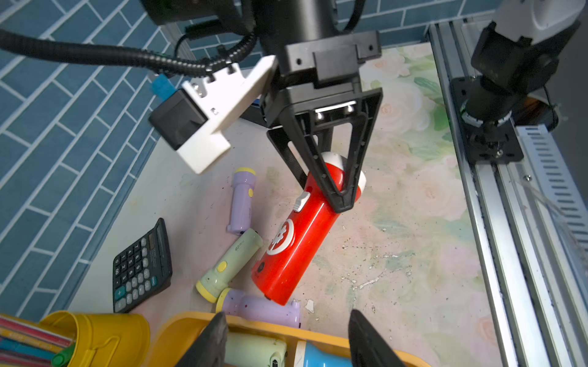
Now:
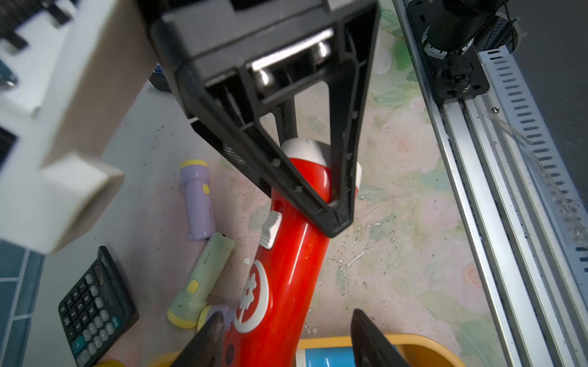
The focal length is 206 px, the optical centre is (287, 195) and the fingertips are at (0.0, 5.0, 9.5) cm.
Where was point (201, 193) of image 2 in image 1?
[246, 195]
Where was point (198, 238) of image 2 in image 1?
[234, 230]
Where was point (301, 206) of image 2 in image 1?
[323, 186]
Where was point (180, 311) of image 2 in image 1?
[207, 283]
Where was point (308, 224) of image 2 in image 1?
[325, 202]
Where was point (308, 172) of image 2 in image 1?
[331, 171]
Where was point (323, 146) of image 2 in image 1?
[343, 159]
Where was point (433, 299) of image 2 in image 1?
[441, 341]
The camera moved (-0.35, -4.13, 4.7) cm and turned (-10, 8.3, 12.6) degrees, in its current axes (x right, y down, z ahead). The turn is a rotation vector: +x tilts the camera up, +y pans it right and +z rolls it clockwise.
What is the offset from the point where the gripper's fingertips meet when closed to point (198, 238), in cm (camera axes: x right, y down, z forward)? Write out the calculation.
Match in image 1: (234, 230)
Lens distortion: small
With the camera's turn undone = (234, 230) rotated by (10, -8.3, -12.6) degrees = (208, 209)
Parallax in y = 209 - 238 = -29 px
Pixels from centre = 209 - 195 = 14 px
Depth = (focal length * move down - pixels from centre * move ahead) / parallax = (206 * (-4.13) - 14 * 4.7) / (-29) = (-850.78 - 65.8) / (-29) = -916.58 / (-29) = 31.6 cm
Right of the camera ~ -13.7 cm
Down from the camera ~ 6.1 cm
From the fingertips = (right, down, depth) - fingertips = (-13.7, 6.1, 31.6) - (0.0, 5.0, 9.5) = (-13.7, 1.1, 22.1) cm
Would the fingertips close on that exact spot? no
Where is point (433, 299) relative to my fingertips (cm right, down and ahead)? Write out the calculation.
Match in image 1: (441, 341)
Lens distortion: small
With the camera's turn undone = (441, 341) rotated by (10, -8.3, -12.6) degrees = (408, 256)
Parallax in y = 256 - 299 = -43 px
Pixels from centre = 256 - 195 = 61 px
Depth = (focal length * move down - pixels from centre * move ahead) / parallax = (206 * (-4.13) - 61 * 4.7) / (-43) = (-850.78 - 286.7) / (-43) = -1137.48 / (-43) = 26.5 cm
Right of the camera ~ 18.8 cm
Down from the camera ~ 12.4 cm
From the fingertips = (right, down, depth) - fingertips = (18.8, 12.4, 26.5) - (0.0, 5.0, 9.5) = (18.8, 7.4, 17.0) cm
Would the fingertips close on that exact spot? no
